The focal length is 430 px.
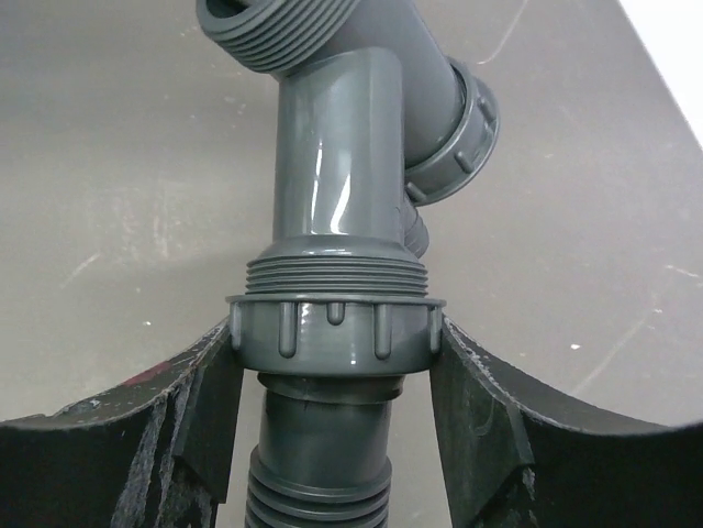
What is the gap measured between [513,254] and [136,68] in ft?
1.048

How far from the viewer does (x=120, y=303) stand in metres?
0.249

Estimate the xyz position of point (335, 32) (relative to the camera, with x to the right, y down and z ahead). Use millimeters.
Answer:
(-5, -67, 122)

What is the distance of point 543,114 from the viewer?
427mm

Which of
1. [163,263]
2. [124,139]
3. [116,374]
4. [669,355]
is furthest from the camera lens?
[669,355]

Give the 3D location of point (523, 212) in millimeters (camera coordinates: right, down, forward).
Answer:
(149, -47, 371)

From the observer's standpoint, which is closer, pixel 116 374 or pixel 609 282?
pixel 116 374

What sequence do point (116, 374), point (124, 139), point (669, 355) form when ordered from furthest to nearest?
point (669, 355), point (124, 139), point (116, 374)

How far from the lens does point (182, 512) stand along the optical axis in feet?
0.276

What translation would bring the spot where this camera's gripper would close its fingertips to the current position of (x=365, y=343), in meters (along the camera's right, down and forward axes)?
(0.007, 0.000, -0.033)

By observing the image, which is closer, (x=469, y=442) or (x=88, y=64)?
(x=469, y=442)

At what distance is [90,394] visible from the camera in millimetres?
229

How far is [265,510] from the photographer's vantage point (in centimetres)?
12.3

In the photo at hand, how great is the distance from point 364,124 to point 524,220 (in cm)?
28.0

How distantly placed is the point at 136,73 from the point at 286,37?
0.798 ft

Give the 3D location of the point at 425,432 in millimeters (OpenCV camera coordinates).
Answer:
(48, 106, 277)

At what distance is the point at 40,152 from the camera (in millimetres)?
265

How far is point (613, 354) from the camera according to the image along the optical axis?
1.136ft

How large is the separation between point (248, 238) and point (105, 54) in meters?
0.170

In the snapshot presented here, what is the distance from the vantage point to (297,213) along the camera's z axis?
12.9 centimetres

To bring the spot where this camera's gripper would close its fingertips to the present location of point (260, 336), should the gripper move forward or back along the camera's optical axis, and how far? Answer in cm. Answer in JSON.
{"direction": "back", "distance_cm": 2.9}

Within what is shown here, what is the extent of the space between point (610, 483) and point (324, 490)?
3.38 inches

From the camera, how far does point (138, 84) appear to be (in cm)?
30.2

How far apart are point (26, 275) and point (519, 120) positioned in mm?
412

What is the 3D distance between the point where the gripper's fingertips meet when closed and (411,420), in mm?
156

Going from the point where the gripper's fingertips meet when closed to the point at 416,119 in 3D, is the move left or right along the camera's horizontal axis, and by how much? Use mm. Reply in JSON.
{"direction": "right", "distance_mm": 28}

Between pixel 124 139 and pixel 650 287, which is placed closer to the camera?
pixel 124 139
